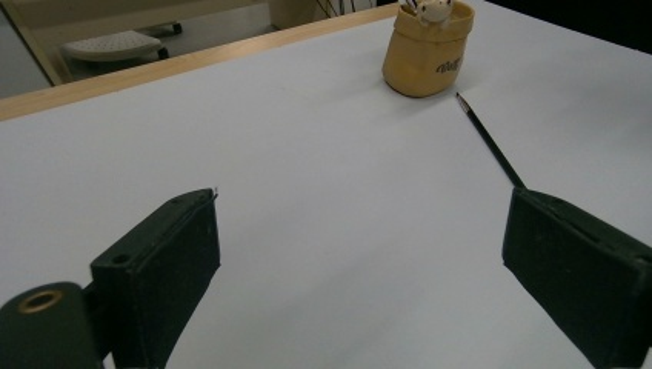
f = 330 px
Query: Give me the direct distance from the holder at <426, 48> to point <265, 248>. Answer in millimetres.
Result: 242
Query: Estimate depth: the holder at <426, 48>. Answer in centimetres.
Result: 32.1
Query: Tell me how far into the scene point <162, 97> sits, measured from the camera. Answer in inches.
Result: 14.0
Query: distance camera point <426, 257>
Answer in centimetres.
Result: 22.0
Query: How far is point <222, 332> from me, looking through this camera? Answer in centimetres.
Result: 18.4
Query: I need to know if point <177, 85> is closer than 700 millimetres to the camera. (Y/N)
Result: Y
